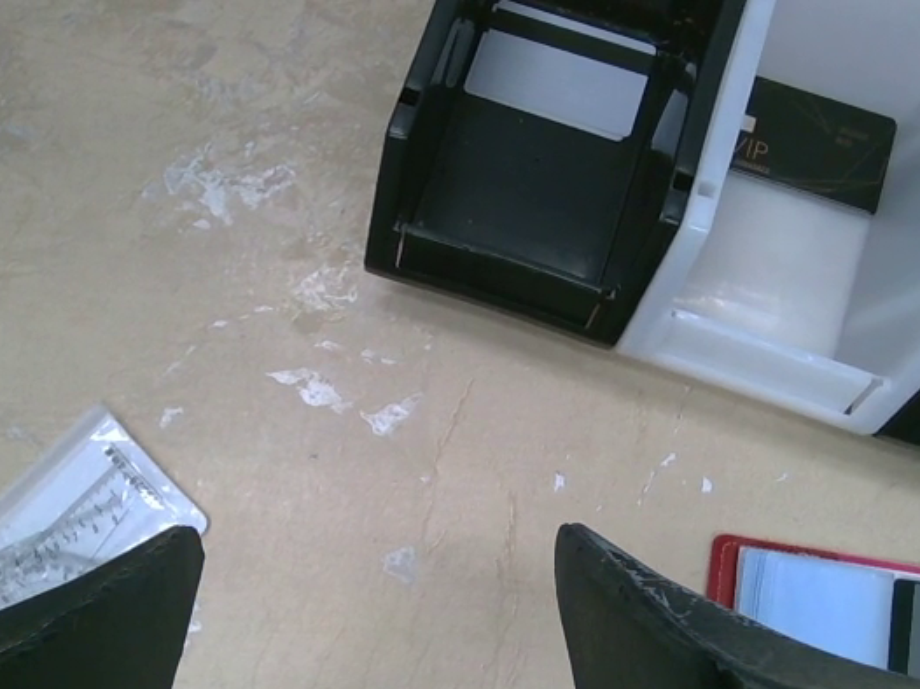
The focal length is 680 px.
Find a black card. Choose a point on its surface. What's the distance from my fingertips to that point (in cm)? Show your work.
Where the fingertips would meet: pixel (375, 540), depth ≈ 14.8 cm
Black card: pixel (815, 140), depth ≈ 34.2 cm
Forward = object depth - fingertip depth = 34.2 - 14.8 = 19.4 cm
Right of the fingertips ≈ 21.3 cm
Down from the fingertips ≈ -17.0 cm
Distance = √(forward² + right² + down²) = √(19.4² + 21.3² + (-17.0)²) = 33.5 cm
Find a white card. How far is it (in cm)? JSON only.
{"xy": [553, 79], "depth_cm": 34.8}
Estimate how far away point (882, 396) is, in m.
0.29
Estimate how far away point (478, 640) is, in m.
0.32
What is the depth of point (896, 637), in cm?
31.0
